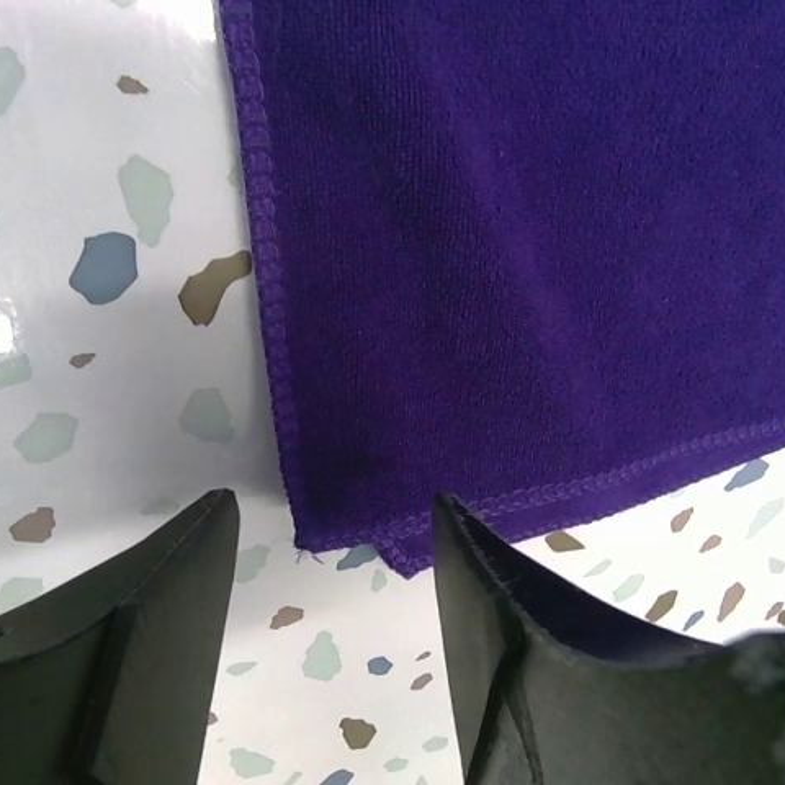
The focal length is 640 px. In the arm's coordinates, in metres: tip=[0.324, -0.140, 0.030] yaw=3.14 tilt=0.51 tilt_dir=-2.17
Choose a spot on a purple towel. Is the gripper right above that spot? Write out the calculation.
Purple towel: pixel (565, 236)
Going straight down, the gripper lands at: (315, 471)
Gap right in the picture ≈ 0.065 m
Gap up in the picture ≈ 0.055 m
Picture right, in the arm's axes = (cos(yaw), sin(yaw)) = (cos(3.14), sin(3.14)) = (-1.000, 0.002)
Picture up, in the arm's axes = (-sin(yaw), cos(yaw)) = (-0.002, -1.000)
Move = gap right × picture right + gap up × picture up = 0.065 × (-1.000, 0.002) + 0.055 × (-0.002, -1.000) = (-0.065, -0.055) m
New position = tip + move = (0.324, -0.140) + (-0.065, -0.055) = (0.259, -0.195) m
Distance to move = √((-0.065)² + (-0.055)²) = 0.085 m
Lined up (within 0.02 m)? 0.085 ≥ 0.02, so no
